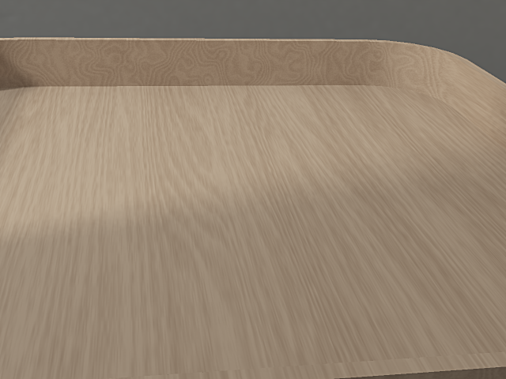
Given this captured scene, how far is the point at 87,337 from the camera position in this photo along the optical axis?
0.649 feet

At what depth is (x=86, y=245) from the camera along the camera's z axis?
24.4cm

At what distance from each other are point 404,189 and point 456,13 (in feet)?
1.379

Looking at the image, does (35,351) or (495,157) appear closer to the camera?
(35,351)

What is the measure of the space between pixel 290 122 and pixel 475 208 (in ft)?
0.372

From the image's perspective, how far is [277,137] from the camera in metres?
0.344

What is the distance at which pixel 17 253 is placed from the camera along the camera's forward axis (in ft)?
0.776

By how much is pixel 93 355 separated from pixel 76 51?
0.243 meters

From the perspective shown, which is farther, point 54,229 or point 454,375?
point 54,229

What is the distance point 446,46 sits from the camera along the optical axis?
54.2cm

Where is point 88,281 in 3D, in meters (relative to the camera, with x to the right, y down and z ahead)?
(-0.051, 0.028, 0.223)

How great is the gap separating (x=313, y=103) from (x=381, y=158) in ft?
0.259

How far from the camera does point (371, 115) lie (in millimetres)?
380

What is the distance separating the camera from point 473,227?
0.268 metres

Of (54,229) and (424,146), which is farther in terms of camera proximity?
(424,146)

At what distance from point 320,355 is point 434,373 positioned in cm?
4.9

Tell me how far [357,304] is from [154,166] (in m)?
0.122

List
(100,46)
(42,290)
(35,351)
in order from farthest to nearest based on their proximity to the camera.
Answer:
(100,46)
(42,290)
(35,351)

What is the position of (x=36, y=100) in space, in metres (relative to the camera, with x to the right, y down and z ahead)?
(-0.113, -0.046, 0.378)

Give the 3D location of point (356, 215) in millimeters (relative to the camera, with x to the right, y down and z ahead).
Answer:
(39, 10, 273)

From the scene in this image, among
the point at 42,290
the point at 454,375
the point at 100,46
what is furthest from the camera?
the point at 100,46

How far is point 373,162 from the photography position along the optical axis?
1.054 feet

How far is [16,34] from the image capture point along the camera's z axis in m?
0.520
